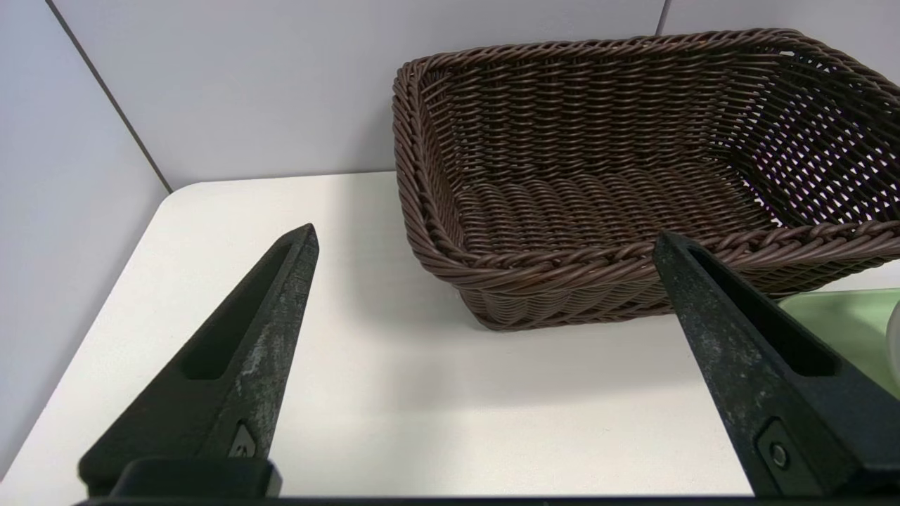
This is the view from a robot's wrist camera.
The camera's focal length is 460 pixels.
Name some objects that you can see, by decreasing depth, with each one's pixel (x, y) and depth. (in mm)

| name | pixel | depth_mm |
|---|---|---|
| brown wicker basket | [539, 182] | 364 |
| green tray | [854, 324] | 280 |
| white round object | [893, 329] | 243 |

